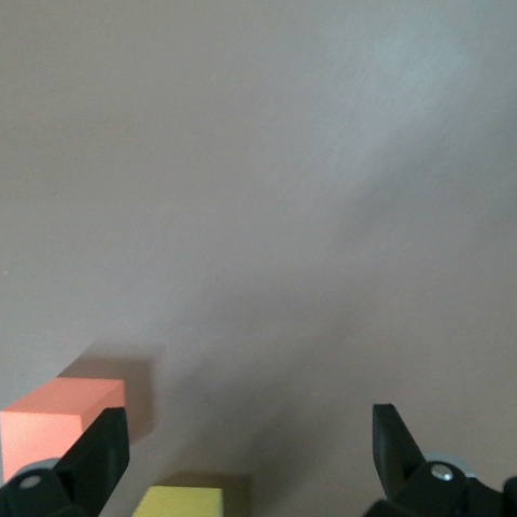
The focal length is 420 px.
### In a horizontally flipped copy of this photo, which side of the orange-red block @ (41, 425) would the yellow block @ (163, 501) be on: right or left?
left

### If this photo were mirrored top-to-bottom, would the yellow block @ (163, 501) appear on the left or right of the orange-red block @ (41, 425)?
right

